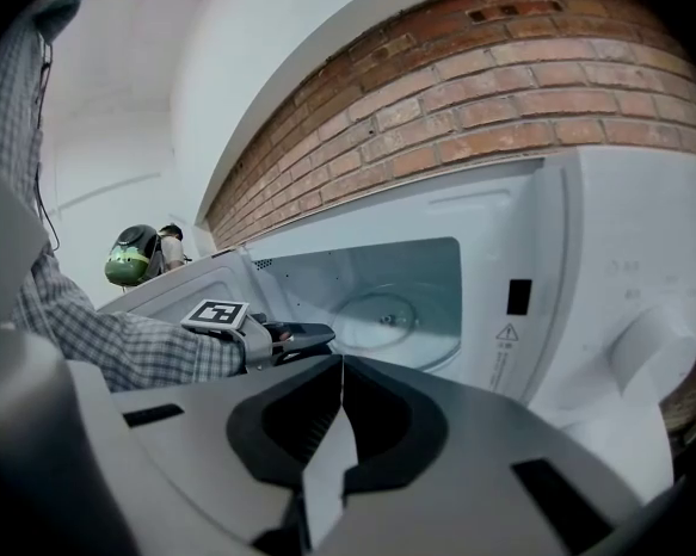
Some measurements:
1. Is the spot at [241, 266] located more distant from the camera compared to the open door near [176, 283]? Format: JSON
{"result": true}
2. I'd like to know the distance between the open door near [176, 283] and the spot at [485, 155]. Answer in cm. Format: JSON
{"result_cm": 55.3}
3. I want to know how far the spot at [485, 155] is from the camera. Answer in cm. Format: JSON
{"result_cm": 25.3}
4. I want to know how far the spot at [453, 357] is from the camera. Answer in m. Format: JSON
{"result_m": 0.210}
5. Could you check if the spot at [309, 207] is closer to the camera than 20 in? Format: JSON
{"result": false}
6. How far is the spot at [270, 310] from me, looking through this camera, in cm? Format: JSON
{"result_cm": 30.3}
